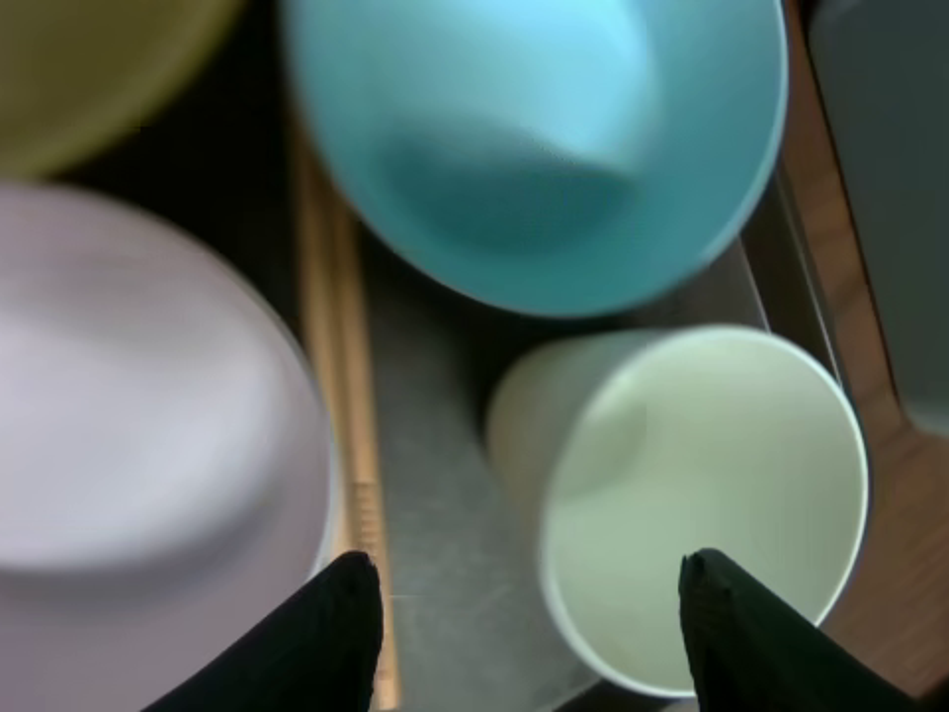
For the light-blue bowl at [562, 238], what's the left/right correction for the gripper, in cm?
The left/right gap between the gripper fingers and the light-blue bowl at [562, 238] measures 1.2 cm to the right.

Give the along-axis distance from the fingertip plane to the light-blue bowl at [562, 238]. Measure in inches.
Ignoring sideways offset, the light-blue bowl at [562, 238] is ahead of the fingertips along the gripper's pointing direction by 4.5 in.

